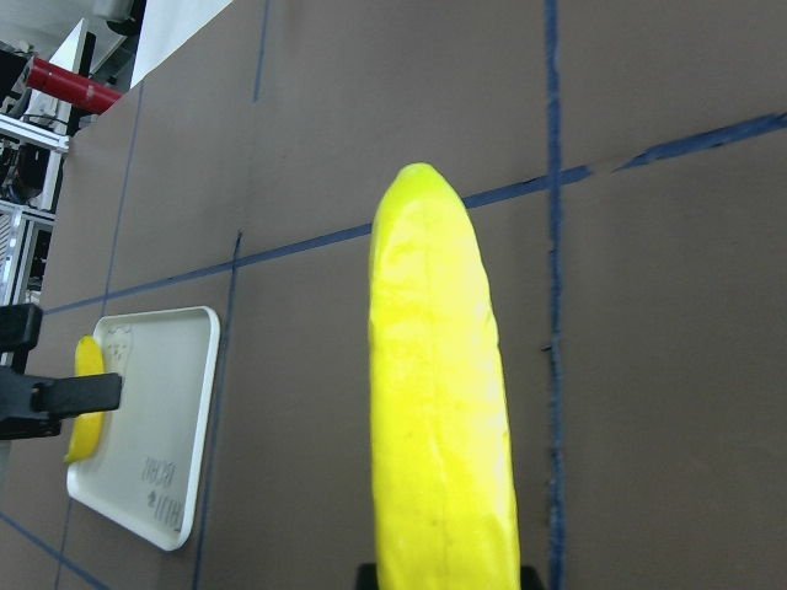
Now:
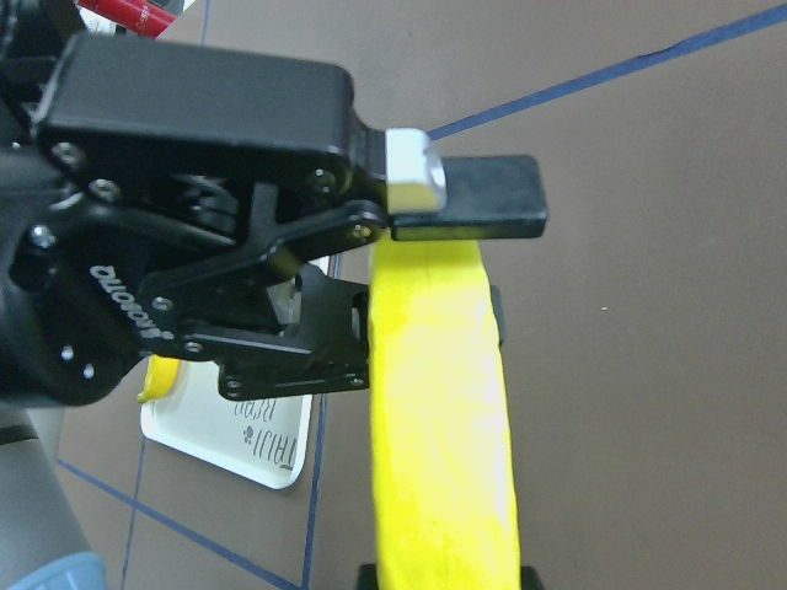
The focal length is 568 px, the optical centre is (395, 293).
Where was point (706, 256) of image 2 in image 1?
hidden
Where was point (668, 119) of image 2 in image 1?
hidden
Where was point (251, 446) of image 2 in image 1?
[153, 510]
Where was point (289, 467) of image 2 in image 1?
[179, 530]
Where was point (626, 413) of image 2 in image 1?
hidden
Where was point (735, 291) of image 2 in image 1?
hidden
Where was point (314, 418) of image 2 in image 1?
[201, 486]
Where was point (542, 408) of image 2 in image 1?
[354, 490]
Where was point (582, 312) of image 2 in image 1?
hidden
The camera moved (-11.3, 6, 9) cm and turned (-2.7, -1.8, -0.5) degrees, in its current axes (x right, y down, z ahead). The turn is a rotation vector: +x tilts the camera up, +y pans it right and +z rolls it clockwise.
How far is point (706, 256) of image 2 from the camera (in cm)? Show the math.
In image 1: hidden, so can't triangulate
Estimated depth ~ 30.8 cm
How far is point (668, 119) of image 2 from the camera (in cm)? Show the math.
In image 1: hidden, so can't triangulate
Estimated depth ~ 33.6 cm
